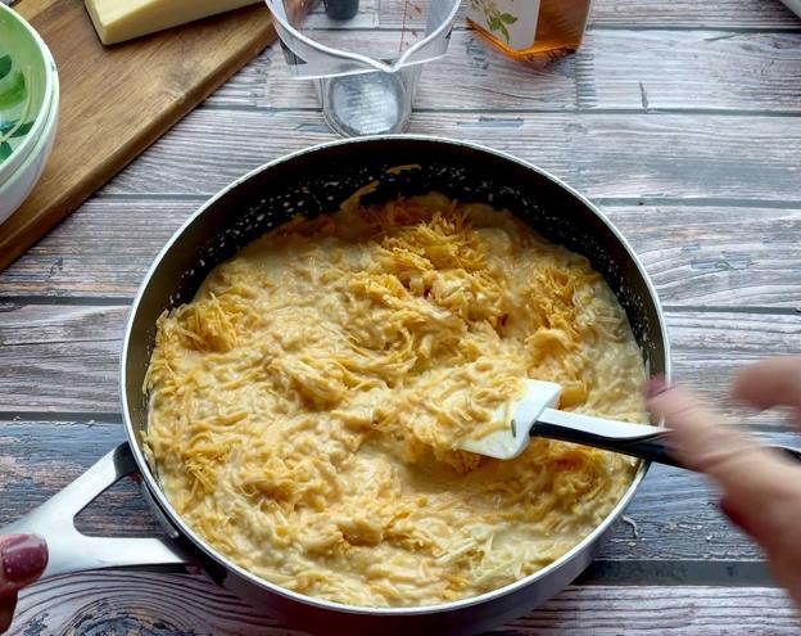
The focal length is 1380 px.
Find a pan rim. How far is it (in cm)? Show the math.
Position in the image: (339, 605)
Opposite edges: (135, 459), (663, 320)
Apparent span = sqrt((663 - 135)^2 + (459 - 320)^2) = 546 px
Physical span: about 27.5 cm
Distance = focal length * physical span / apparent span = 1380 * 27.5 / 546 = 69.5 cm
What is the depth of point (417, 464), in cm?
78.4
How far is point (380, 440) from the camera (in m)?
0.79
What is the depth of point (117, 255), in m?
0.91
